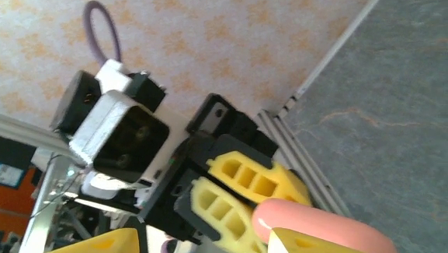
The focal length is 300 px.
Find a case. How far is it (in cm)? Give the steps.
Location: (324, 230)
Opposite edges: (252, 218), (387, 237)
Apparent size = sqrt((387 - 252)**2 + (237 - 218)**2) = 136 px
Physical size ~ 5.5 cm
Depth = focal length * physical size / apparent size = 300 * 5.5 / 136 = 12.1 cm
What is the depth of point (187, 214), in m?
0.176
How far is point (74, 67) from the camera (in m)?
0.639
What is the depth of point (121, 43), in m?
0.628
